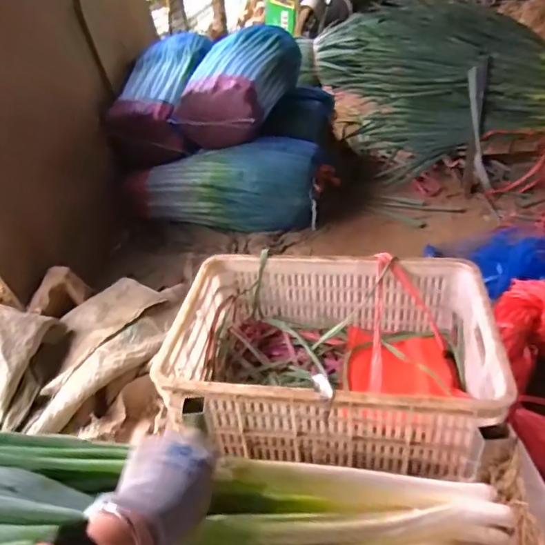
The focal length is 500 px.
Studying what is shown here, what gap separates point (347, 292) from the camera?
98.3 cm

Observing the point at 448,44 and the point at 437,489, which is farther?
the point at 448,44

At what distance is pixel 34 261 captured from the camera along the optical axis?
120.7 cm

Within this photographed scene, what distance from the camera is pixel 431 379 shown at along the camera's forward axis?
2.841 ft

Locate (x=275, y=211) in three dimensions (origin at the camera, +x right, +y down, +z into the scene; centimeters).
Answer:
(0.9, -18.3, 149.4)

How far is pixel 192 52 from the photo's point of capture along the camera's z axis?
172.0 centimetres

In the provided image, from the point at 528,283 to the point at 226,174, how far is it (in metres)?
0.865

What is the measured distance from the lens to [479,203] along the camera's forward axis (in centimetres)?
164.4

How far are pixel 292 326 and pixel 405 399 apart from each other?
40.1 cm

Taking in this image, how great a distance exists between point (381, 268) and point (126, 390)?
0.555 m

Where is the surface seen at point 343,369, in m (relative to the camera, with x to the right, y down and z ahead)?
(0.134, 0.183, 0.939)

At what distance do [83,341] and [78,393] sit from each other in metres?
0.166

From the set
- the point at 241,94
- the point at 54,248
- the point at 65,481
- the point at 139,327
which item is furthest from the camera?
the point at 241,94

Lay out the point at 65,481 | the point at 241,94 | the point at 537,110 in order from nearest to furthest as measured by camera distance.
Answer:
the point at 65,481 → the point at 241,94 → the point at 537,110

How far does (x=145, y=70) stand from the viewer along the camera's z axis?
5.502ft

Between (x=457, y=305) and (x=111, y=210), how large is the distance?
3.494 ft

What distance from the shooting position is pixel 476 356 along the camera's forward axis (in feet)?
2.714

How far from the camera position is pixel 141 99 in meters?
1.538

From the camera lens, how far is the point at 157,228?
1562 millimetres

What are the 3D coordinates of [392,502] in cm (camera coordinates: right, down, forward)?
(14.5, 27.8, 60.0)

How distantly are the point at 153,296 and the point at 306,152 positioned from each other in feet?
2.099

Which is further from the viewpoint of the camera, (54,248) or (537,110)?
(537,110)

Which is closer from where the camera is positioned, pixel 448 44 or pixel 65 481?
pixel 65 481
